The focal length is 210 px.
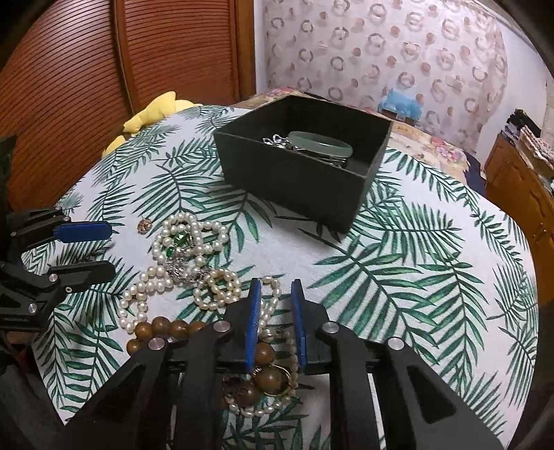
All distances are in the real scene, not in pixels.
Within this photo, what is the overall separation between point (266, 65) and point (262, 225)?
7.759 feet

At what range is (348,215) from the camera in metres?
0.141

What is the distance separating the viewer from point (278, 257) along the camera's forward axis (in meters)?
0.151

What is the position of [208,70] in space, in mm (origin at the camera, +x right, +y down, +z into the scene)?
(-372, -899, 874)

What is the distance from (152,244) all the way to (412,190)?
257 millimetres

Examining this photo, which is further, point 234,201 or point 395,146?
point 395,146

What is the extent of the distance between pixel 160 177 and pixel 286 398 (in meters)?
0.248

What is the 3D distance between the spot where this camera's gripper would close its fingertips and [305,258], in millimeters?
34

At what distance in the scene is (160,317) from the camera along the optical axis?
0.375ft

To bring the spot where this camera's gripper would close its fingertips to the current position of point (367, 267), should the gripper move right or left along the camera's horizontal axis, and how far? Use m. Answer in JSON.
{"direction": "right", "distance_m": 0.064}

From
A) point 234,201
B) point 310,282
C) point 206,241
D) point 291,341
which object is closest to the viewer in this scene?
point 291,341

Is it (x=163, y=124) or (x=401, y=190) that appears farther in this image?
(x=163, y=124)

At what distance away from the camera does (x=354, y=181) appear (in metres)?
0.119

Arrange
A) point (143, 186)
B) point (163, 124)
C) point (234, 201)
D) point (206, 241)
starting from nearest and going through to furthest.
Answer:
point (206, 241) < point (234, 201) < point (143, 186) < point (163, 124)

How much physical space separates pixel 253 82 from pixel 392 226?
7.908 ft

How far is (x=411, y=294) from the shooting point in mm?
126

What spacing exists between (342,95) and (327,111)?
1.923m

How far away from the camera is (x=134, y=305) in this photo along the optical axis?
12.5 cm

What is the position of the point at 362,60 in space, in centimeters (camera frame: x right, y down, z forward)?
(75.1, -150.3, 128.1)

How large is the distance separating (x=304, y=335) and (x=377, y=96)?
2088 mm

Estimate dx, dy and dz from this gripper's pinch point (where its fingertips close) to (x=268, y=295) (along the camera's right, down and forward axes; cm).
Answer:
(-0.6, 0.3, 0.4)

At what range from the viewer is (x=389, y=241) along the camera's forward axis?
0.155 meters

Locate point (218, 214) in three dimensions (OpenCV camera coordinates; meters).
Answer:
(-0.049, -0.017, 0.178)

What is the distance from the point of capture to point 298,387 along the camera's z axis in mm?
97

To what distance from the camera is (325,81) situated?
160.2 centimetres

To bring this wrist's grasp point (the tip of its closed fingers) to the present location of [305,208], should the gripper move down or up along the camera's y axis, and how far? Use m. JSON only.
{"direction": "up", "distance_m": 0.056}
